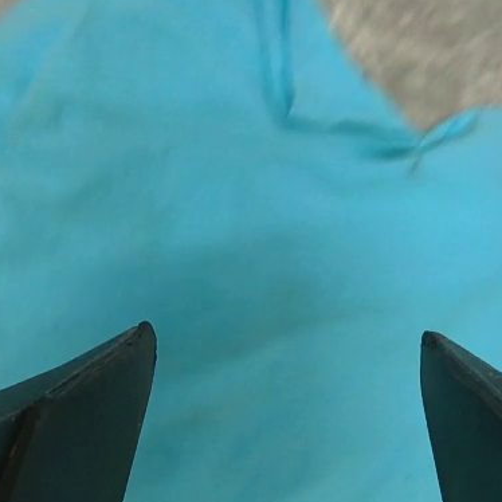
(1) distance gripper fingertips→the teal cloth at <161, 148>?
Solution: 125 mm.
